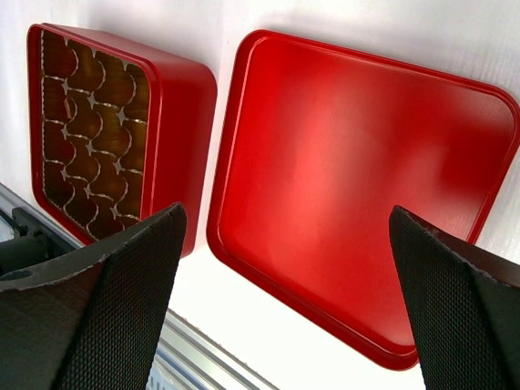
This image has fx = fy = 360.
<question>How far to go forward till I'm level with the red lid located at column 339, row 135?
A: 8.4 cm
B: 20.6 cm
C: 13.1 cm
D: 32.2 cm</question>
<answer>A</answer>
<question>From the wrist camera, does the red lid located at column 339, row 135 show up left or right of the gripper?
A: left
B: right</question>
<answer>B</answer>
<question>Camera distance of the red box located at column 122, row 109?
A: 8.2 cm
B: 50.1 cm
C: 27.5 cm
D: 15.0 cm</question>
<answer>C</answer>
